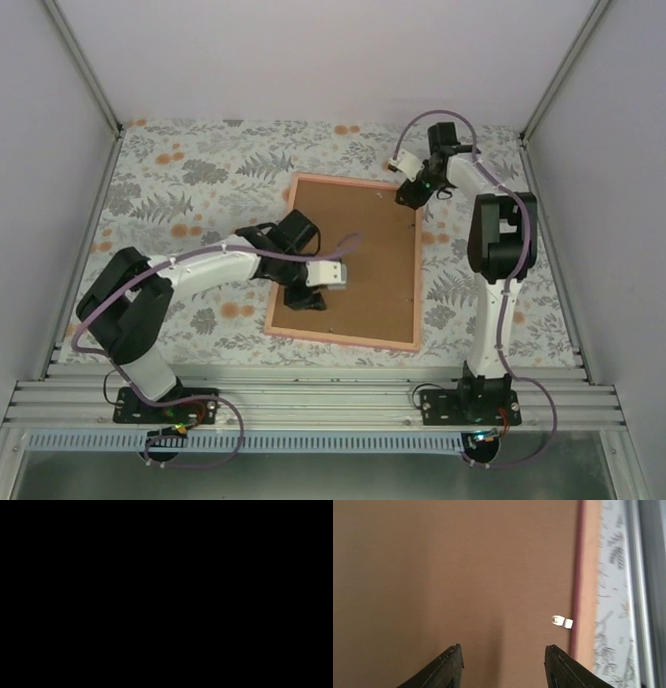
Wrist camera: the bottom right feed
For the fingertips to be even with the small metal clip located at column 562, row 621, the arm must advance 5.5 cm.
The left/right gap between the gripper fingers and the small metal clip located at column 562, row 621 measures 5.2 cm to the right.
